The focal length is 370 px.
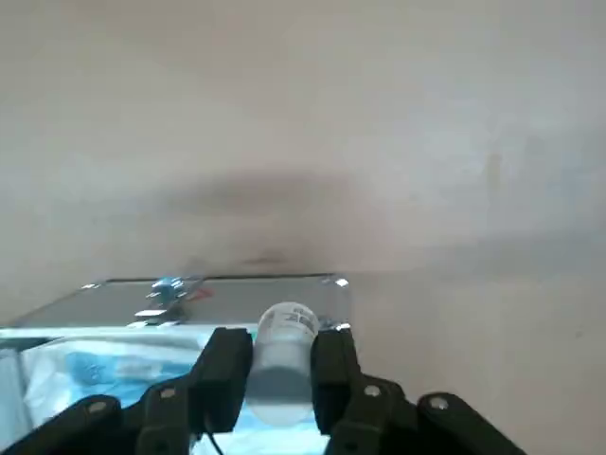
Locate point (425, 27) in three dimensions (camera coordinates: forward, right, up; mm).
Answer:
(300, 99, 169)

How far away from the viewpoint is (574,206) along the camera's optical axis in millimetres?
310

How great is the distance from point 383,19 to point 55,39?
0.957 feet

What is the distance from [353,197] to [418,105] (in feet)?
0.310

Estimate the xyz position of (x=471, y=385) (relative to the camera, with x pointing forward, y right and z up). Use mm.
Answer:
(341, 155, -144)

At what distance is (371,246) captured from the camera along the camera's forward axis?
1.085 ft

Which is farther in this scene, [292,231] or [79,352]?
[292,231]

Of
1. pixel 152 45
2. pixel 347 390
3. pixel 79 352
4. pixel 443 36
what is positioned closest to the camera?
pixel 347 390

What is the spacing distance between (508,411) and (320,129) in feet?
1.035

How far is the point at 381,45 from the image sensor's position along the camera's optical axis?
0.305 m

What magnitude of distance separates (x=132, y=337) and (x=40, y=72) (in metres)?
0.262

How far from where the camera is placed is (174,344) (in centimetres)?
25.9

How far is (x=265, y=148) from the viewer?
0.326 meters

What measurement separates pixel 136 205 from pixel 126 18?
16.5cm

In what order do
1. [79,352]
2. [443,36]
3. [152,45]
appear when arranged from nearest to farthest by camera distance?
[79,352], [443,36], [152,45]

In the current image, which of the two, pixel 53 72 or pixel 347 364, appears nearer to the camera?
pixel 347 364

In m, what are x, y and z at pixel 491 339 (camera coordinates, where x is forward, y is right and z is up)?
(0.333, 0.170, -0.099)

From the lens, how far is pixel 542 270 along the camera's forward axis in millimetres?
320

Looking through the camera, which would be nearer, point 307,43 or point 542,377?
point 307,43

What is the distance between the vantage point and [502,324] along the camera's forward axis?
33.1 cm

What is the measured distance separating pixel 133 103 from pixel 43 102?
0.289ft

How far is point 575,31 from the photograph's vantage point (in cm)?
29.1

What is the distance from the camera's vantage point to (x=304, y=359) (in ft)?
0.416
